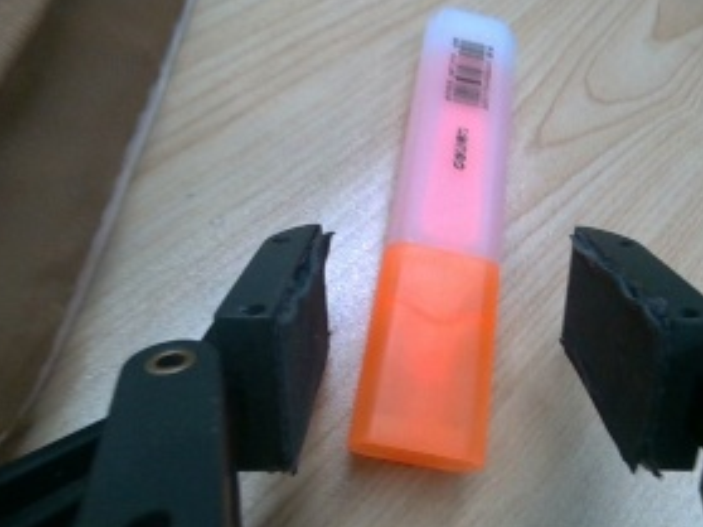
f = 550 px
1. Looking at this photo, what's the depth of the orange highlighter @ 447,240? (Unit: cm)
11 cm.
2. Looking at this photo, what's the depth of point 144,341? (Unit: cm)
11 cm.
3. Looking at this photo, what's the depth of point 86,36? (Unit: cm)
12 cm.
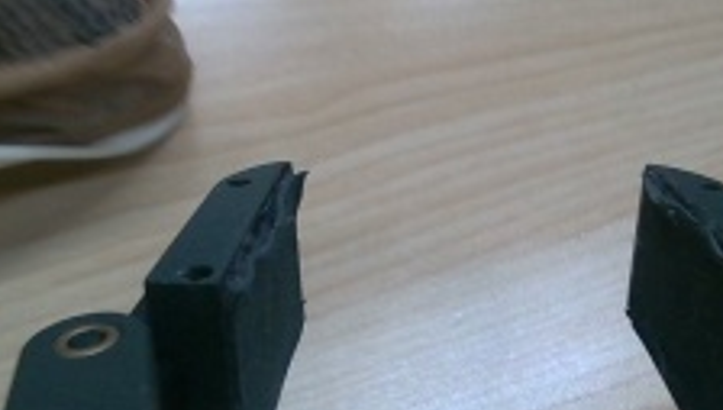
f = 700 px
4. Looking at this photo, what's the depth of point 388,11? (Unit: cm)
26 cm.
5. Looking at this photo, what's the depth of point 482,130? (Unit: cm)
22 cm.
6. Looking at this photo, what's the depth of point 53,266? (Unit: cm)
17 cm.
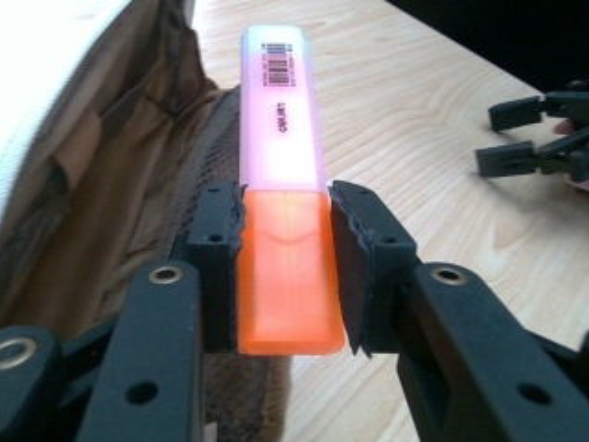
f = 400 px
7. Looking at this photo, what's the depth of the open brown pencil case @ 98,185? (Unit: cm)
21 cm.
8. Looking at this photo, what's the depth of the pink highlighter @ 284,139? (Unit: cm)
12 cm.
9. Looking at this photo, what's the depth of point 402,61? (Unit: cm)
45 cm.
